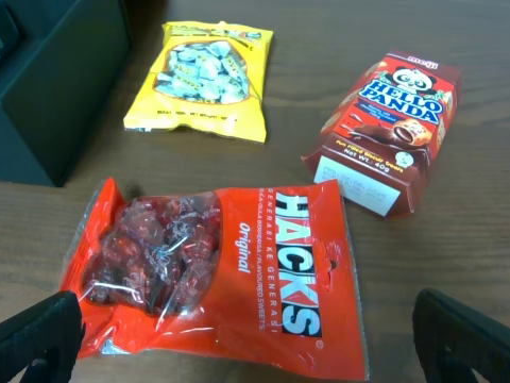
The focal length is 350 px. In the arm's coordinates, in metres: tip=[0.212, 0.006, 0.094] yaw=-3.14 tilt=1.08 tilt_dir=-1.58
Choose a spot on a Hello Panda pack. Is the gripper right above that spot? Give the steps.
Hello Panda pack: at (386, 128)
Going straight down, the gripper lands at: (238, 379)
Gap right in the image ≈ 0.098 m
Gap up in the image ≈ 0.146 m
Image right, in the arm's axes = (cos(yaw), sin(yaw)) = (cos(-3.14), sin(-3.14)) = (-1.000, -0.002)
Image up, in the arm's axes = (-sin(yaw), cos(yaw)) = (0.002, -1.000)
Move = gap right × image right + gap up × image up = 0.098 × (-1.000, -0.002) + 0.146 × (0.002, -1.000) = (-0.098, -0.146) m
Target = tip + move = (0.212, 0.006) + (-0.098, -0.146) = (0.114, -0.140) m
Length of the move = √((-0.098)² + (-0.146)²) = 0.176 m
Lined up (within 0.02 m)? 0.176 ≥ 0.02, so no
